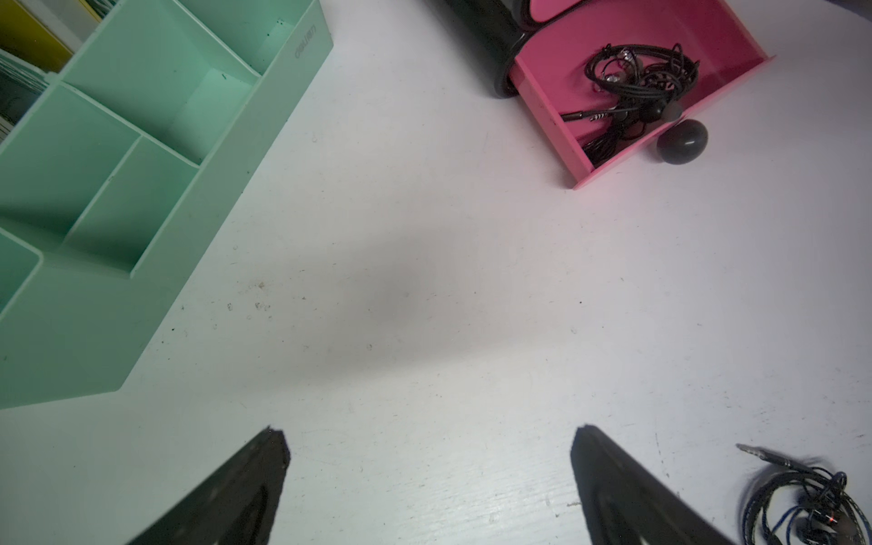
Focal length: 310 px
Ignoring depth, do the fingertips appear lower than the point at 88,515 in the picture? no
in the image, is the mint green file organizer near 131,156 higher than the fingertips yes
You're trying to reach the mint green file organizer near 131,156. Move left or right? left
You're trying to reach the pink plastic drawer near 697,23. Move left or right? right
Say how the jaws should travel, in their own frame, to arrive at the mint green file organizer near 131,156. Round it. 19 centimeters left, then 6 centimeters up, then 14 centimeters forward
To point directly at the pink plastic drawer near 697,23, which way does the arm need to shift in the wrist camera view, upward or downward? up
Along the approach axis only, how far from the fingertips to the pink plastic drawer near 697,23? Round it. about 25 centimeters
